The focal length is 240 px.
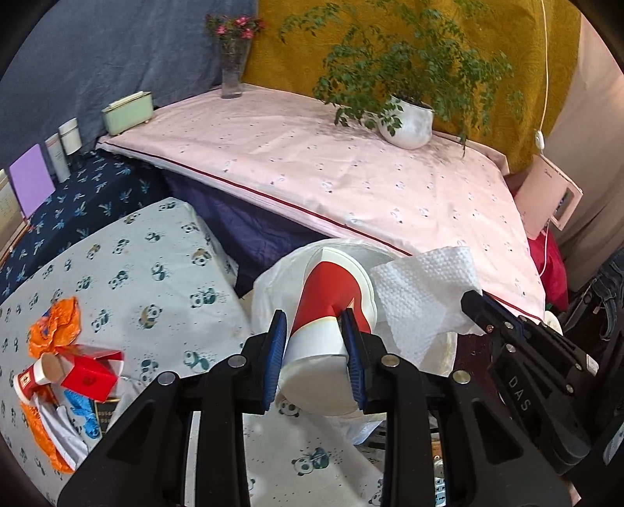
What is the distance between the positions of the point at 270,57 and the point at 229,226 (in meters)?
0.779

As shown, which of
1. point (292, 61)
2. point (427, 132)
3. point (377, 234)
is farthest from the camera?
point (292, 61)

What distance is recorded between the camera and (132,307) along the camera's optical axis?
0.810 feet

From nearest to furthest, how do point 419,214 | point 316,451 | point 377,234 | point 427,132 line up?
point 316,451, point 377,234, point 419,214, point 427,132

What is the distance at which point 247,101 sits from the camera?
782 mm

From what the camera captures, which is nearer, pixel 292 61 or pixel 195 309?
pixel 195 309

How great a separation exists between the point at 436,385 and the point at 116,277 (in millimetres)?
394

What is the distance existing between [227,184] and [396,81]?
539 mm

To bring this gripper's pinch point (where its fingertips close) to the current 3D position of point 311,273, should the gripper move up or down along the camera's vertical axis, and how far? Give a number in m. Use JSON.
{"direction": "up", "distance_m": 0.023}

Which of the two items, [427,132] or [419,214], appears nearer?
[419,214]

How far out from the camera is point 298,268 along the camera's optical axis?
1.053ft

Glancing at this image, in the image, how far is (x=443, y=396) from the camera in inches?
2.41

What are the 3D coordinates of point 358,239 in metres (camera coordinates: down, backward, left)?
(-0.021, -0.348, -0.067)

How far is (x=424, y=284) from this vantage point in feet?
0.577

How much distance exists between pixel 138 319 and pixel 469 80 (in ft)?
2.936

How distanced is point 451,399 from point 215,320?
259mm

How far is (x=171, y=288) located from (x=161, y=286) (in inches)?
0.67

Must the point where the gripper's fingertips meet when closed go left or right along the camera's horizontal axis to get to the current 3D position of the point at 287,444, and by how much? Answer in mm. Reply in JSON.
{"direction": "left", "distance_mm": 24}

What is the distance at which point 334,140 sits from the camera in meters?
0.557

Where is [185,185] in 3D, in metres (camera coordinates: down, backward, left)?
(-0.221, -0.677, 0.410)

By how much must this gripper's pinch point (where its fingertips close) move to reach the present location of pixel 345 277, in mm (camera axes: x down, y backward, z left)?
(-21, -9, -20)

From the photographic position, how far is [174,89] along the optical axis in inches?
29.31

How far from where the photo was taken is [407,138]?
21.74 inches

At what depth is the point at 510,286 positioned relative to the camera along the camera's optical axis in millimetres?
292

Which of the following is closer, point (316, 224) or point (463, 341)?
point (316, 224)

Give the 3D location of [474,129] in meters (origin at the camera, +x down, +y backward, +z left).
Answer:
(-0.435, -0.617, -0.567)

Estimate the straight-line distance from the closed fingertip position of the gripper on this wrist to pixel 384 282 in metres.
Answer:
0.087
